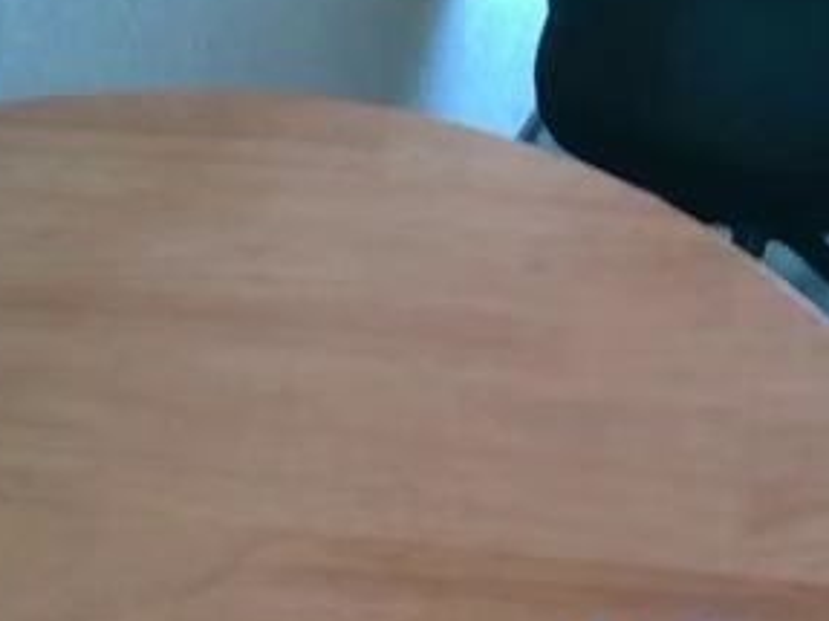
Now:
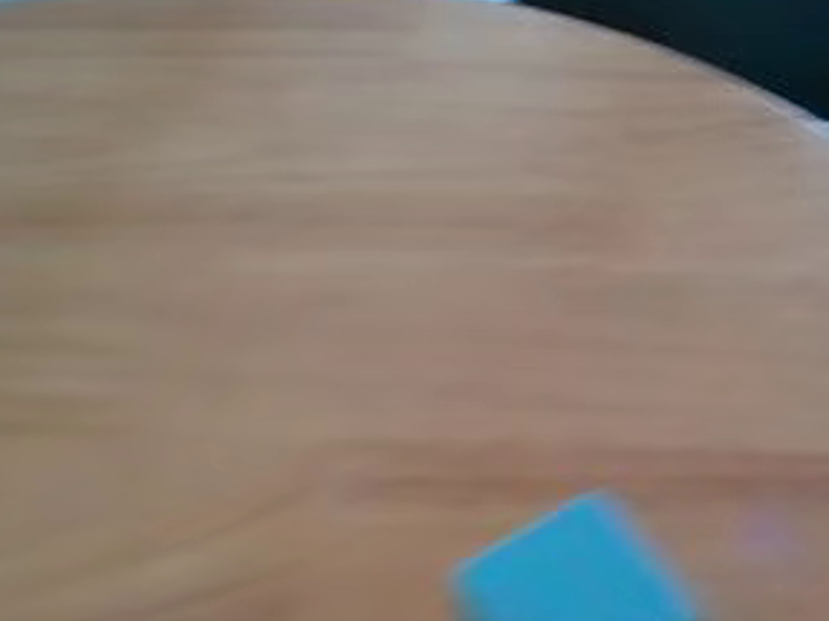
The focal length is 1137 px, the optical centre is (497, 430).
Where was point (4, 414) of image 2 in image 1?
out of view
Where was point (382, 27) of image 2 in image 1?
[365, 145]
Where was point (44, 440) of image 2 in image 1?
[5, 510]
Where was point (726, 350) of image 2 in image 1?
[638, 470]
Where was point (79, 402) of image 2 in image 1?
[41, 477]
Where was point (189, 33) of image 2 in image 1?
[188, 139]
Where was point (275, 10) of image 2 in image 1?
[270, 123]
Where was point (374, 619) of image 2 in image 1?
out of view
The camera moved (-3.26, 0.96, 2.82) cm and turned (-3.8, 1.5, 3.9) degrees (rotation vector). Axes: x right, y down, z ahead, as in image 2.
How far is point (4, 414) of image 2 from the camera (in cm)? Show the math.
Match in image 1: out of view, so can't triangulate
Depth ≈ 32.8 cm
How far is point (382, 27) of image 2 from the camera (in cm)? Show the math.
Match in image 1: (365, 145)
Lens distortion: small
Without the rotation = (365, 145) rotated by (3.8, -1.5, -3.9) degrees = (310, 73)
Disparity in x = 310 - 382 = -72 px
Pixels from centre = 310 - 497 = -187 px
Depth = (focal length × move right - pixels from centre × move ahead) / disparity = (1137 × (-3.26) - (-187) × 2.82) / (-72) = (-3706.62 - (-527.34)) / (-72) = -3179.28 / (-72) = 44.2 cm
